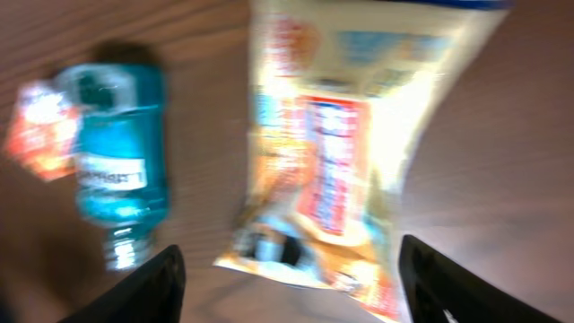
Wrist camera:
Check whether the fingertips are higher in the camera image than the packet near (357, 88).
nope
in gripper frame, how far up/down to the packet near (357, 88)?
up: 3.4 centimetres
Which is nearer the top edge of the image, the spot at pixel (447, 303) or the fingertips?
the fingertips
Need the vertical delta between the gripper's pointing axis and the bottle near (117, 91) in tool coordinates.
up: 3.0 centimetres
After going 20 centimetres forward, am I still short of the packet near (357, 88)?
nope
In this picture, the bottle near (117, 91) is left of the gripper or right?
left
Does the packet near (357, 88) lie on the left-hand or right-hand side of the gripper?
right
